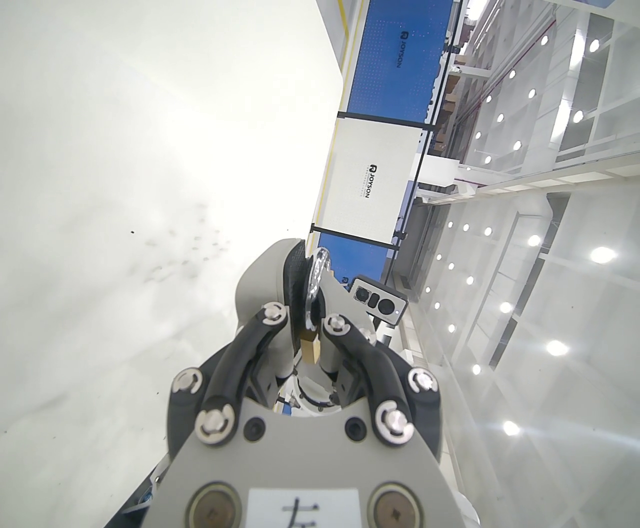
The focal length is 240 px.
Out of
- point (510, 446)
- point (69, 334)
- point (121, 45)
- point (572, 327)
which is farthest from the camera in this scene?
point (510, 446)

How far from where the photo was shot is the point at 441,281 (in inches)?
285.02

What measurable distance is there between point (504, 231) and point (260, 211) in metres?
7.052

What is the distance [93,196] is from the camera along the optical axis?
0.128m

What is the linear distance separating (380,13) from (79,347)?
3.709m

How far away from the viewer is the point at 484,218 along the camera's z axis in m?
6.172

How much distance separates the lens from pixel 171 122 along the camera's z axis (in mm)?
160

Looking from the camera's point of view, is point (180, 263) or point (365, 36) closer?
point (180, 263)

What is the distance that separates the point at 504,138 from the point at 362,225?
17.285 ft

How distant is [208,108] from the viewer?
7.34 inches

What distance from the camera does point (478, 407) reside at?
201.57 inches

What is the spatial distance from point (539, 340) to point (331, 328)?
6.182 meters

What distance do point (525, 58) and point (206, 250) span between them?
8.241 metres

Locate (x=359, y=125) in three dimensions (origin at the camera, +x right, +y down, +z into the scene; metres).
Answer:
(0.585, -1.667, 2.826)

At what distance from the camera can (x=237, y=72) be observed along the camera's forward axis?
0.669ft

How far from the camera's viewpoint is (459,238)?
687.7 cm

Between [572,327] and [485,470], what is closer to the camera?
[572,327]

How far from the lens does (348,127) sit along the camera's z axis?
2.873 m

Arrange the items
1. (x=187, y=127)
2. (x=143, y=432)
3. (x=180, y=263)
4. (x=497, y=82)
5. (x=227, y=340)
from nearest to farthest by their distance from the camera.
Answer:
(x=187, y=127)
(x=180, y=263)
(x=143, y=432)
(x=227, y=340)
(x=497, y=82)

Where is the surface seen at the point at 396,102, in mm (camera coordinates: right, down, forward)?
(966, -1836, 2639)

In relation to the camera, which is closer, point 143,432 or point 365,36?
point 143,432

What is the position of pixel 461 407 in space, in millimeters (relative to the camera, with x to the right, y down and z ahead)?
(3565, 3409, 5456)

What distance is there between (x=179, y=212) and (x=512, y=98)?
8.080 meters
